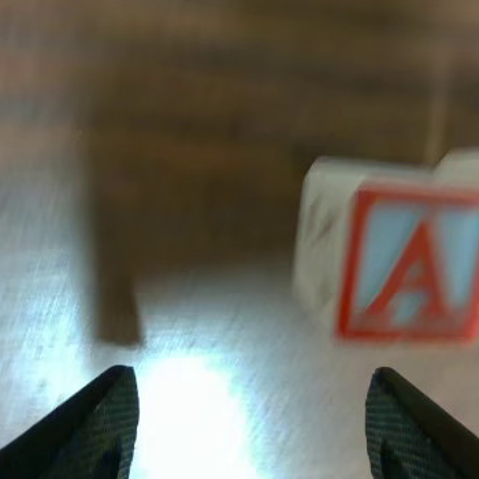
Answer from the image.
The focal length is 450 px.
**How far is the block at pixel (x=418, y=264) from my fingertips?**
4.5 cm

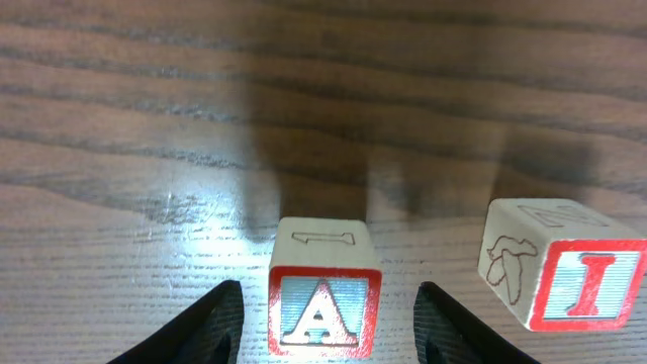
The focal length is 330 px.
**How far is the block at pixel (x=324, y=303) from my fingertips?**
1.0 cm

